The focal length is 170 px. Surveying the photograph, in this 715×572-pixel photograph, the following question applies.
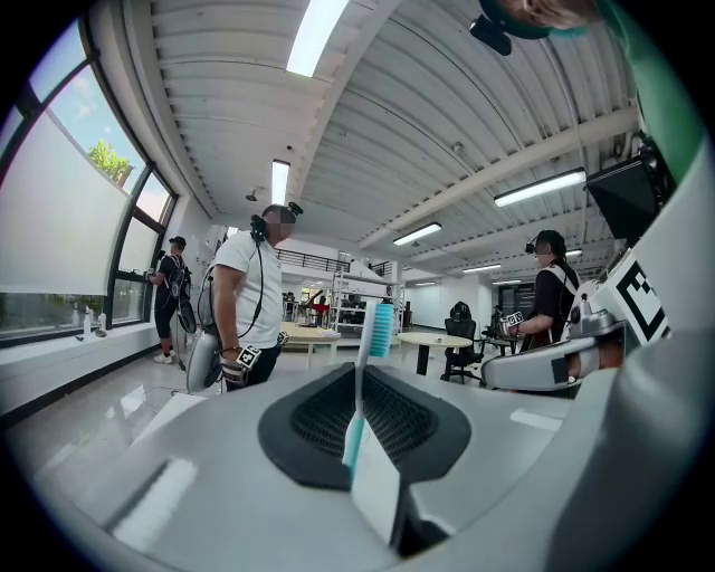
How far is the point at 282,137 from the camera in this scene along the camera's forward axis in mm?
1500

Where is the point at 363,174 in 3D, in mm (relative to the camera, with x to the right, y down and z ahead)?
(108, -1512, 2120)

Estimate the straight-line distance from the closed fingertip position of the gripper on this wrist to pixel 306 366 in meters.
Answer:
2.915

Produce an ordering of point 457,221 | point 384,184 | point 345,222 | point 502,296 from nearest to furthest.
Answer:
1. point 384,184
2. point 457,221
3. point 345,222
4. point 502,296

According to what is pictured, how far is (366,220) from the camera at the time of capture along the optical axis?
11.239ft

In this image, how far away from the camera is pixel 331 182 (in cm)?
233.8

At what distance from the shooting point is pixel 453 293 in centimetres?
511.7

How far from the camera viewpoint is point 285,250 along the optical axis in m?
5.371

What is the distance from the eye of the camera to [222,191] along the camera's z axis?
2452 millimetres

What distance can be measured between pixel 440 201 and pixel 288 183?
2.387 metres

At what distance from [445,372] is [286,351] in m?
2.971

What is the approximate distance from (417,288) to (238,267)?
19.098 feet

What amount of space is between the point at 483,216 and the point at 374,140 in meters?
2.412

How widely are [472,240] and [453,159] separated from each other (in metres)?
2.612

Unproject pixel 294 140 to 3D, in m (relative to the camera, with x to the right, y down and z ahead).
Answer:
(-0.715, -1.659, 1.545)

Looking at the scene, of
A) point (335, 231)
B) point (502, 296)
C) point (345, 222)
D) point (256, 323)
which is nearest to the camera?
point (256, 323)

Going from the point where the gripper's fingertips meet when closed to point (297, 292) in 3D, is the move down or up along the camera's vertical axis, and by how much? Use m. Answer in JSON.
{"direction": "down", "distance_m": 0.301}

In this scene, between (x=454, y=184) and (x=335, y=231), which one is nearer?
(x=454, y=184)

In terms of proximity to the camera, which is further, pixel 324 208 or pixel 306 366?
pixel 324 208

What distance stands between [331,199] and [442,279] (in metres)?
4.482

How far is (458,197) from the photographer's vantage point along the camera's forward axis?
6.654 ft

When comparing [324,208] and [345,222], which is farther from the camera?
[345,222]

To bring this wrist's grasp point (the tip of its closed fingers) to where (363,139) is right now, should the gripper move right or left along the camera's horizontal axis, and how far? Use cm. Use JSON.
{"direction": "right", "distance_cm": 7.7}

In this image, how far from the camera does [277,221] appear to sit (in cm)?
84.4

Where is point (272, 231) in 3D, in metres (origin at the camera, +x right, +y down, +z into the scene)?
(-0.460, -0.279, 0.847)

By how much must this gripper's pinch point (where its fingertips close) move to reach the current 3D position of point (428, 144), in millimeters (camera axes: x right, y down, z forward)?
(795, -1587, 1361)

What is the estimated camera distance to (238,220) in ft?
11.028
